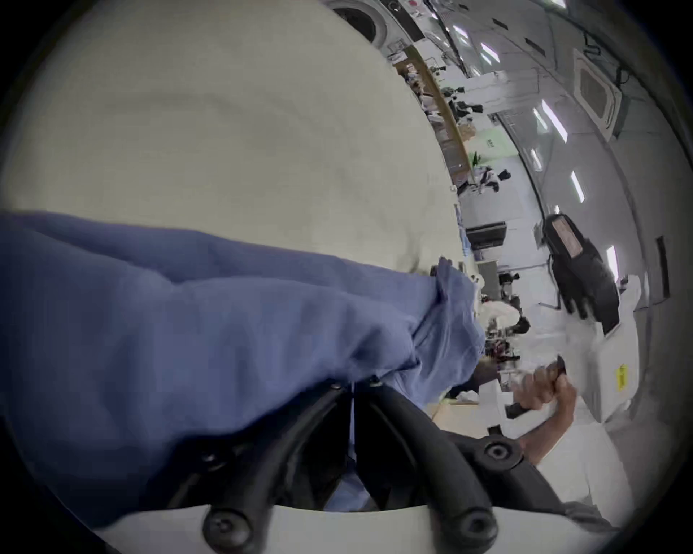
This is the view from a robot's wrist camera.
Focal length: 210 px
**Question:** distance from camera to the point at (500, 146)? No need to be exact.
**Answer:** Depth: 3.2 metres.

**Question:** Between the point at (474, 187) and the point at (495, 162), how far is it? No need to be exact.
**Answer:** About 1.2 metres apart.

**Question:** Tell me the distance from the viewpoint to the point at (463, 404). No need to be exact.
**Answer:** Approximately 0.8 metres.

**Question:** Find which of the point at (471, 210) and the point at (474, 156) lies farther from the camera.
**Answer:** That would be the point at (471, 210).

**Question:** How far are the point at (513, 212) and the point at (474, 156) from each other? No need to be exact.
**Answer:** Roughly 1.8 metres.

